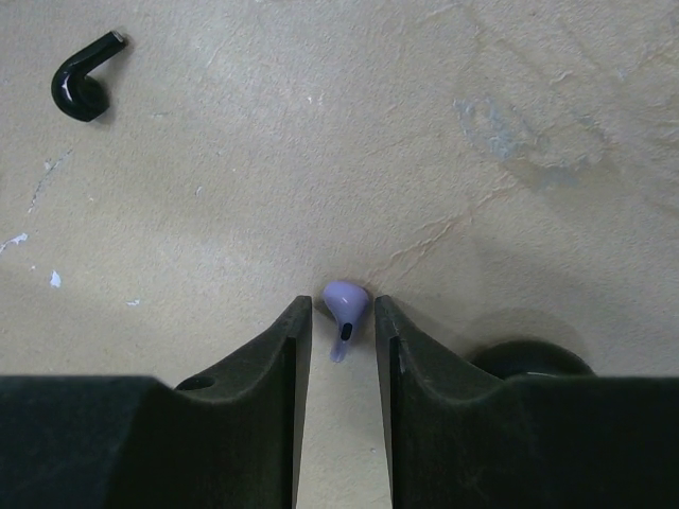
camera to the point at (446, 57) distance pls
Looks like 12.5 centimetres.

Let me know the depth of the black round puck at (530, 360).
About 13.3 centimetres.

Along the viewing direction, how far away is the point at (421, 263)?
Roughly 14.5 centimetres from the viewpoint.

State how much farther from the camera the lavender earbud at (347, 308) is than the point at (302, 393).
Approximately 3.5 centimetres.

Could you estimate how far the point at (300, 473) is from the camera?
18.3 centimetres, roughly.

